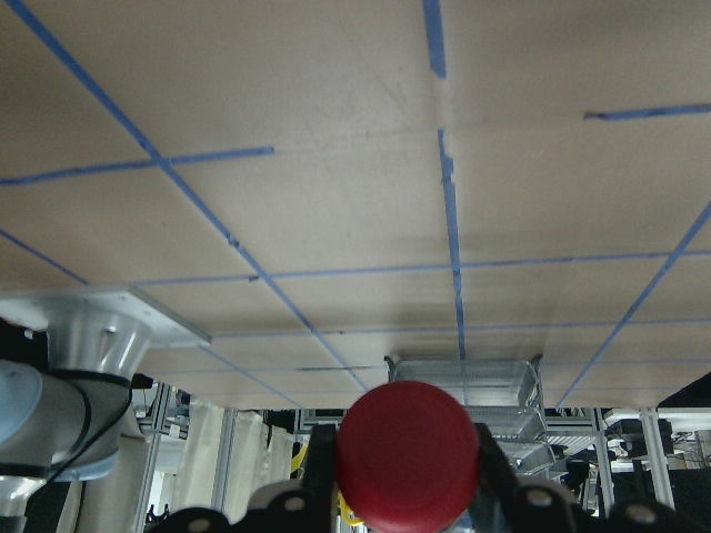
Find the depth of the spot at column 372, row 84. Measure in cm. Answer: Approximately 35.4 cm.
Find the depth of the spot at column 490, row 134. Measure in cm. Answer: Approximately 39.7 cm.
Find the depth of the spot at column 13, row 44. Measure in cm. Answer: Approximately 33.1 cm.
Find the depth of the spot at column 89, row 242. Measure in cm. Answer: Approximately 58.4 cm.
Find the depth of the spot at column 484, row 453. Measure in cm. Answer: Approximately 13.8 cm.
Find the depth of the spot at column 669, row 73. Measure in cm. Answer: Approximately 33.7 cm.
